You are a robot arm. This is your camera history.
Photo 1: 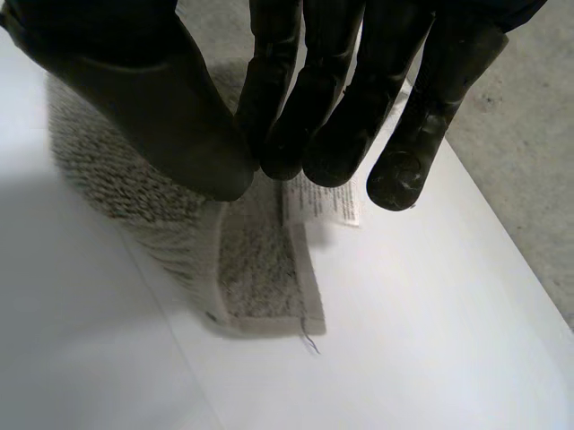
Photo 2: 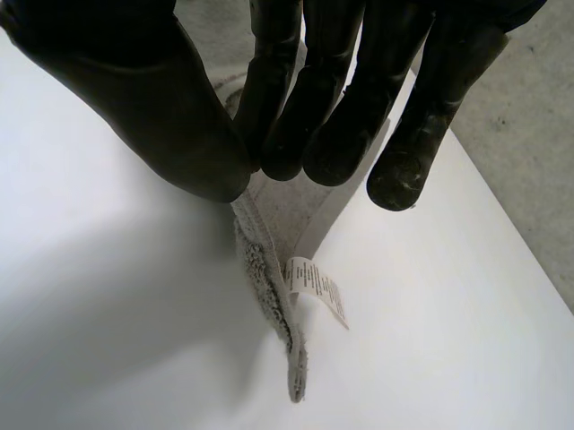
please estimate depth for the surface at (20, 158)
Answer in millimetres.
191 mm.
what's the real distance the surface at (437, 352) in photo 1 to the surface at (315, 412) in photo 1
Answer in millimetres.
119 mm.
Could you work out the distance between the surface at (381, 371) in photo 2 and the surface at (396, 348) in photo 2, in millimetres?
30 mm.
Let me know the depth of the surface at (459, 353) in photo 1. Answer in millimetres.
251 mm.
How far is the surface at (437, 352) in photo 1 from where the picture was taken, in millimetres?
231 mm.
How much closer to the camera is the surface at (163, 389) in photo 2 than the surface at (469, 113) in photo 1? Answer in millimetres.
349 mm.
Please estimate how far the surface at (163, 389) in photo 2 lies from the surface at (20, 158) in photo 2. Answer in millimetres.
146 mm.
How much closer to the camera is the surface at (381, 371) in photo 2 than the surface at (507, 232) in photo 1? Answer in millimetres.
252 mm.
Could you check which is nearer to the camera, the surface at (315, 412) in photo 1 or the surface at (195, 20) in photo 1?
The surface at (315, 412) in photo 1.
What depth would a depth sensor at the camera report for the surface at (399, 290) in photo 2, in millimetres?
343 mm.
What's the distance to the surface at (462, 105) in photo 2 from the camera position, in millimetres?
655 mm.
